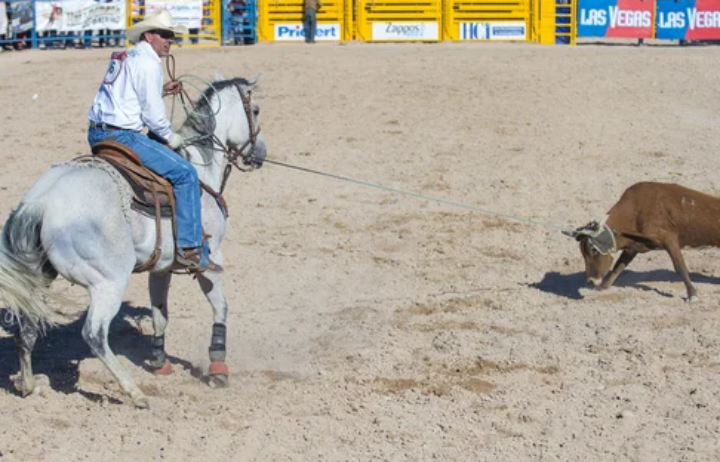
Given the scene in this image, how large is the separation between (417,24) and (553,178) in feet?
40.2

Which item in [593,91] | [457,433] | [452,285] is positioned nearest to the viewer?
[457,433]

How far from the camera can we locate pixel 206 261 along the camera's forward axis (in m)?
8.02

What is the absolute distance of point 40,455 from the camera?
22.0 ft

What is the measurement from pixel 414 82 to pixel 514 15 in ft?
25.3

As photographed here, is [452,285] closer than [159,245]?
No

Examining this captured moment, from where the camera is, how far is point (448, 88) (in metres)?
18.6

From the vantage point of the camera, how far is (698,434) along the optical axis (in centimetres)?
671

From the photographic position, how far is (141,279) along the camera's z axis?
10.9 meters

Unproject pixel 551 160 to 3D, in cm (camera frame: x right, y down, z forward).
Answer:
(250, -92, 1479)

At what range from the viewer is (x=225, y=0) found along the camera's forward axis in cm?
2611

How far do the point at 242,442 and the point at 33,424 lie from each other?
1401 millimetres

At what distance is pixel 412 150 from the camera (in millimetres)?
15388

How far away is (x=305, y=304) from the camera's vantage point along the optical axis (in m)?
10.0

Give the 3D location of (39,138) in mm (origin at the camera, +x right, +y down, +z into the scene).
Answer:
(-4513, -1304, 16082)

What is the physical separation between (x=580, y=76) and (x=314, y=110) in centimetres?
497

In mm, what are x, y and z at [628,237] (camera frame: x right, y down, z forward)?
(2347, 58, 9879)

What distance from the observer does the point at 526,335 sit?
883 cm

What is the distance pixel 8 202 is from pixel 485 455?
26.8 feet

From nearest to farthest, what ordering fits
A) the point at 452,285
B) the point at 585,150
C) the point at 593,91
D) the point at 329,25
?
the point at 452,285, the point at 585,150, the point at 593,91, the point at 329,25

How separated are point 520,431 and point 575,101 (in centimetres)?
1159

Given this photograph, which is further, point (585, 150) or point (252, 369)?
point (585, 150)
